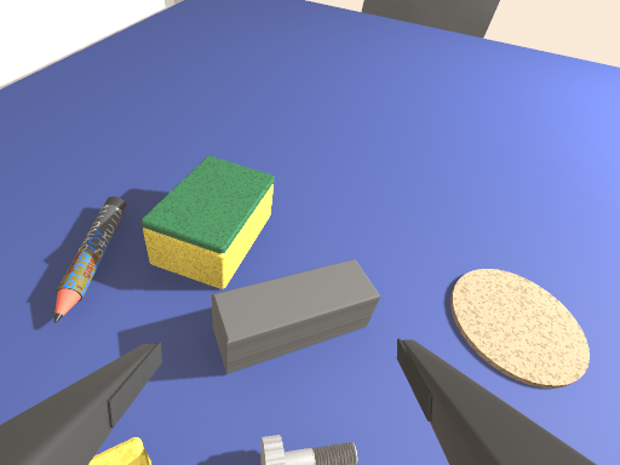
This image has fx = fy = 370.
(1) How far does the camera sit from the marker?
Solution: Approximately 23.0 cm.
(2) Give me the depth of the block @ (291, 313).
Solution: Approximately 19.8 cm.
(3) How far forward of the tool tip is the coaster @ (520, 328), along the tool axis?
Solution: Approximately 11.0 cm.
